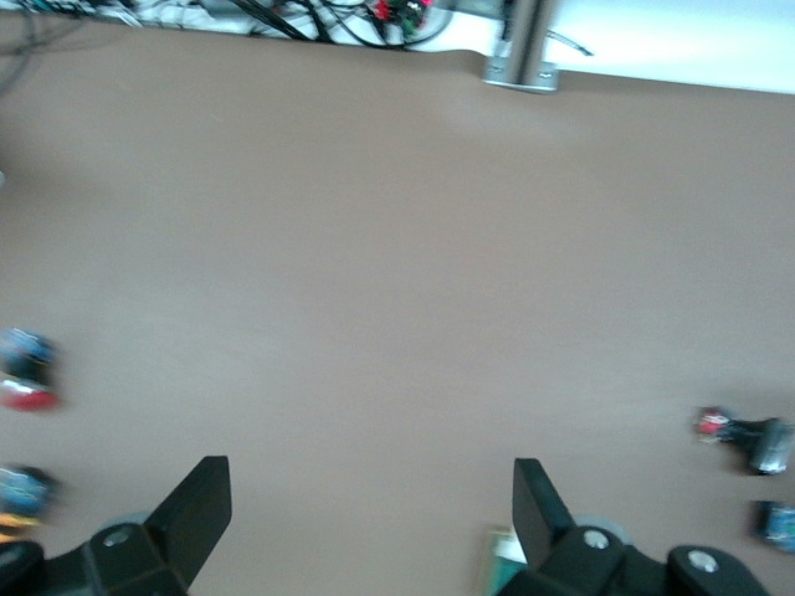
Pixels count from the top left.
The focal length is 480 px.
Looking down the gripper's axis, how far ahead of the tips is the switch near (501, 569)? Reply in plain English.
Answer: It's 0.232 meters.
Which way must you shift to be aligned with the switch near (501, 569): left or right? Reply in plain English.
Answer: I'm going with right.
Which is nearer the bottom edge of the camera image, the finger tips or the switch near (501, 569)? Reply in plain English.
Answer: The switch near (501, 569) is nearer the bottom of the camera image than the finger tips.
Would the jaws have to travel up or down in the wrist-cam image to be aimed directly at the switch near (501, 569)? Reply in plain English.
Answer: I'd say down.
